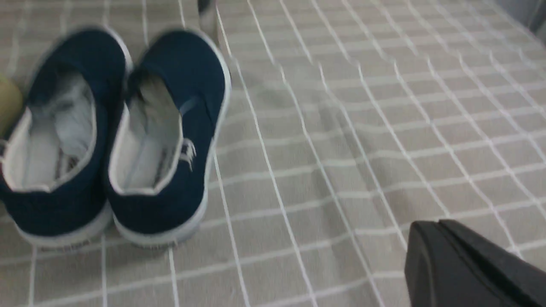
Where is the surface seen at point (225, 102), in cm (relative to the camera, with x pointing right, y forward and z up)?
(-5.4, 37.7, 5.6)

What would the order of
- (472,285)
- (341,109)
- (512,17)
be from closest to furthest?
1. (472,285)
2. (341,109)
3. (512,17)

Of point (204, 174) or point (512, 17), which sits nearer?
point (204, 174)

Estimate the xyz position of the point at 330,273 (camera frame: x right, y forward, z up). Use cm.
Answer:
(3.8, 29.6, -8.6)

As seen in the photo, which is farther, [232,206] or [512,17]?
[512,17]

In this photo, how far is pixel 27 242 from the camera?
11.45 inches

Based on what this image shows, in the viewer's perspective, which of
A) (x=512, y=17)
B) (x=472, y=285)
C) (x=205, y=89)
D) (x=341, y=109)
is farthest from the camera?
(x=512, y=17)

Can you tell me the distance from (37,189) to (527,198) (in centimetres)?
38.9

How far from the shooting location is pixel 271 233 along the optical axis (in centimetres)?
31.1

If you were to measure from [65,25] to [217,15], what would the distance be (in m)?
0.181

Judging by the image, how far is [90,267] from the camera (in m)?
0.283

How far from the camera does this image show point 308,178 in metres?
0.347

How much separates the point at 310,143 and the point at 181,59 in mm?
140

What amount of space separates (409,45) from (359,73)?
95mm

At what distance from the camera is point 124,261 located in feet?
0.945

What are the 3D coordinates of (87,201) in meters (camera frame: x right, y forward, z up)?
(-0.128, 0.258, -0.027)

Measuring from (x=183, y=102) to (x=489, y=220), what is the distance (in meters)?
0.278

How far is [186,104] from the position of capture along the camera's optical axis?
315mm

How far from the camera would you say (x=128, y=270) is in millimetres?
284

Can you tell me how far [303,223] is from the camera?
0.319m

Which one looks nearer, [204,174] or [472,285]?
[472,285]

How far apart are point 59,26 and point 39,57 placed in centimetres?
5.8

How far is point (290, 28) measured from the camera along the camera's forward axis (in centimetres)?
49.3
